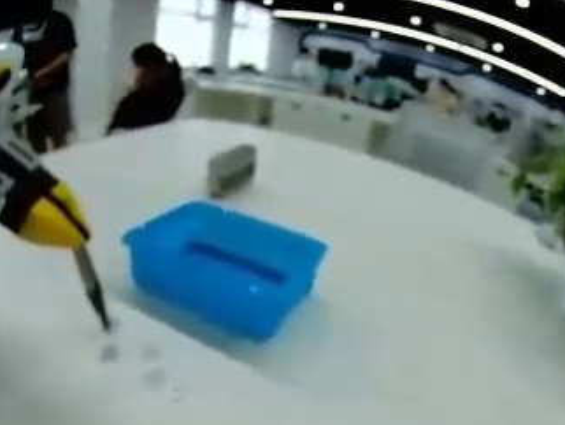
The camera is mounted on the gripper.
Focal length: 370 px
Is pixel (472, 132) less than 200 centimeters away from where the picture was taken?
yes

